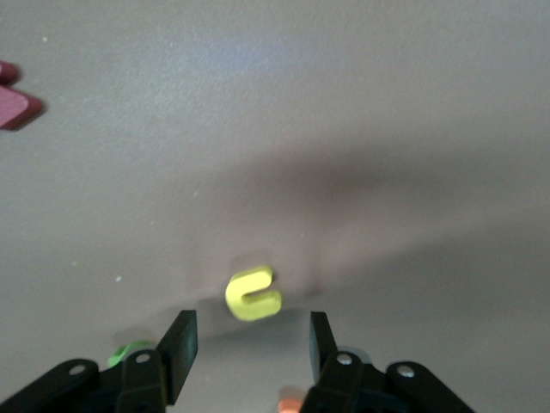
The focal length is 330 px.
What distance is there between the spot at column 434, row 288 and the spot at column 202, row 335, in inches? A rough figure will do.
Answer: 5 in
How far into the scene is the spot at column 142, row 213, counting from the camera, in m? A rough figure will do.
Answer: 0.16 m
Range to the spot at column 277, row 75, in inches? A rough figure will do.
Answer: 6 in
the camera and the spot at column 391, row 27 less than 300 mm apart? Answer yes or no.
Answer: yes
